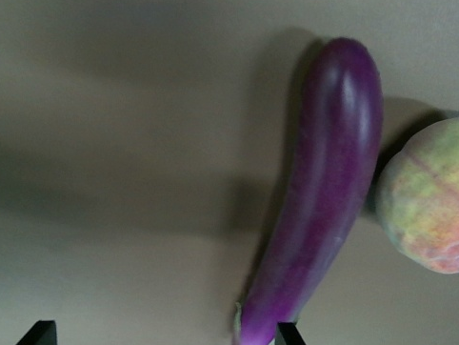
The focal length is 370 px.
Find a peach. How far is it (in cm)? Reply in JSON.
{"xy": [439, 194], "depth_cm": 17.2}
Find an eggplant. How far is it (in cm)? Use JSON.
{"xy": [321, 194], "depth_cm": 18.9}
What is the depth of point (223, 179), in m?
0.210
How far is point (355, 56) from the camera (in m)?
0.158
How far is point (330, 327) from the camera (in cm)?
30.9
